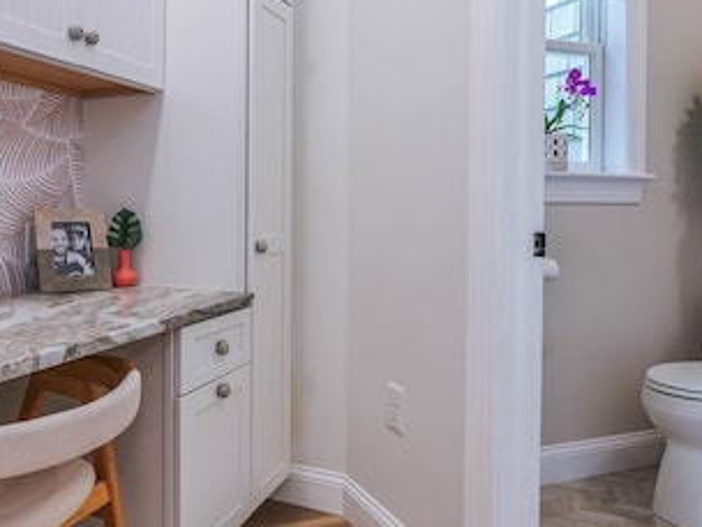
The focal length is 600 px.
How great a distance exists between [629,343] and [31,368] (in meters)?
2.38

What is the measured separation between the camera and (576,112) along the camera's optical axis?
2.59m

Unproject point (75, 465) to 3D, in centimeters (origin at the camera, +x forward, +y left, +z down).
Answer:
(112, 54, 39)

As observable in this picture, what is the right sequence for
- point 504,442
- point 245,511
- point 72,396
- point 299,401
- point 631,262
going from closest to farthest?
point 72,396 < point 504,442 < point 245,511 < point 299,401 < point 631,262

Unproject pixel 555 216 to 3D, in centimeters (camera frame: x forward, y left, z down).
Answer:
(246, -75, -19)

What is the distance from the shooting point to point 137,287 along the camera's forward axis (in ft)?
5.49

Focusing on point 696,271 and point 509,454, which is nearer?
point 509,454

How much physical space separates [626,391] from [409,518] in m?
1.30

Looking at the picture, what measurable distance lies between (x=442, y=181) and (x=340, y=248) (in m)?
0.55

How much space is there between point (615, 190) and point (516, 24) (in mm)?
1355

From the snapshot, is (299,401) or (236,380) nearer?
(236,380)

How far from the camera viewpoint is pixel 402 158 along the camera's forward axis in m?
1.77

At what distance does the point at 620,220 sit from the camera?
2600 millimetres

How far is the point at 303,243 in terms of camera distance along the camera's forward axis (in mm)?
2088

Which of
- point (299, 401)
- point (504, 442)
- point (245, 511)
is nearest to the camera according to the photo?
point (504, 442)

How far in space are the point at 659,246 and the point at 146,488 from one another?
2.23 m

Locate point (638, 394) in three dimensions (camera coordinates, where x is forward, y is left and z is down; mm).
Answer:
(2702, -1112, 510)

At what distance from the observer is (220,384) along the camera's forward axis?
61.5 inches

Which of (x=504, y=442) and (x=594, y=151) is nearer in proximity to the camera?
(x=504, y=442)

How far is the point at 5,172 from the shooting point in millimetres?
1482

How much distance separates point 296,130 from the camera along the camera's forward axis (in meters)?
2.06

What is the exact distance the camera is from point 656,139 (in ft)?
8.73

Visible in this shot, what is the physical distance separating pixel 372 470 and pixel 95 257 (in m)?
1.07
